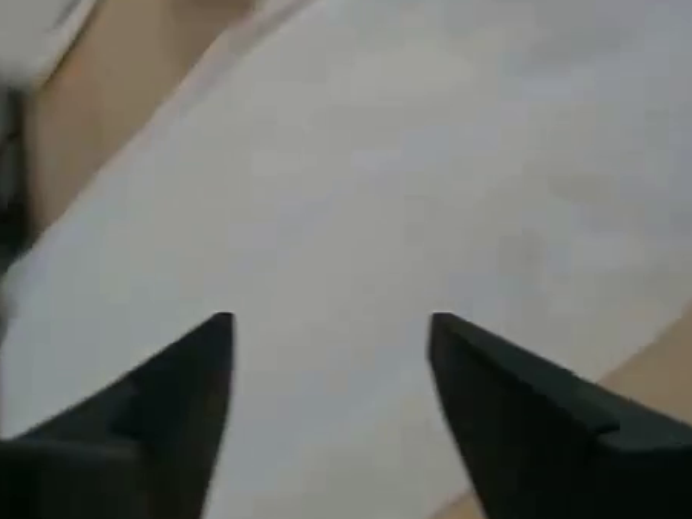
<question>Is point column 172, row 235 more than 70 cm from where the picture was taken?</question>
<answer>No.</answer>
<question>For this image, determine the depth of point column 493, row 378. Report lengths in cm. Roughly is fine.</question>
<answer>That's 8 cm.</answer>
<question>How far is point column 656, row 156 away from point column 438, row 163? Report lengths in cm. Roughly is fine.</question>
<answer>They're about 11 cm apart.</answer>
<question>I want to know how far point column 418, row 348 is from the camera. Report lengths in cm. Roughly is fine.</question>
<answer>Close to 28 cm.</answer>
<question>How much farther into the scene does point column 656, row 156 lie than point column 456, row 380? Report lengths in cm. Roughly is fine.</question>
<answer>17 cm, approximately.</answer>
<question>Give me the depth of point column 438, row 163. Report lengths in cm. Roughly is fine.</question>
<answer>Depth: 30 cm.</answer>
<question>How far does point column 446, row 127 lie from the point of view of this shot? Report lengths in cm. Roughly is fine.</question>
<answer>Depth: 30 cm.</answer>
